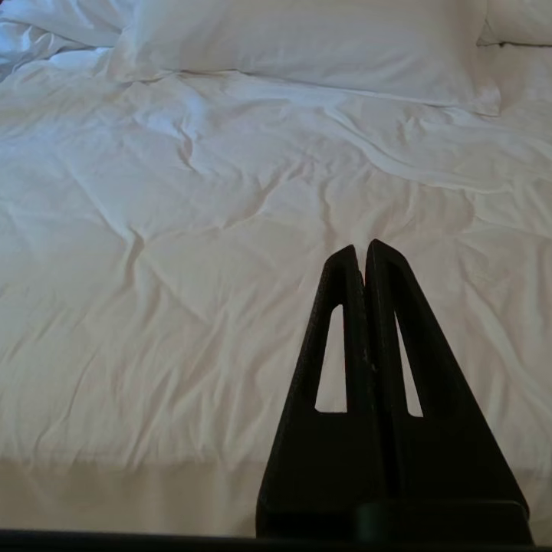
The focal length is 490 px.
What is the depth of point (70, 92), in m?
1.004
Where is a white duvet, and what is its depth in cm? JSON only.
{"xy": [77, 255], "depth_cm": 62.7}
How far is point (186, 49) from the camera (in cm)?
101.5
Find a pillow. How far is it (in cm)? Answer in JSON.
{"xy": [390, 48], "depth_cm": 92.8}
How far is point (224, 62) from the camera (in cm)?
101.6
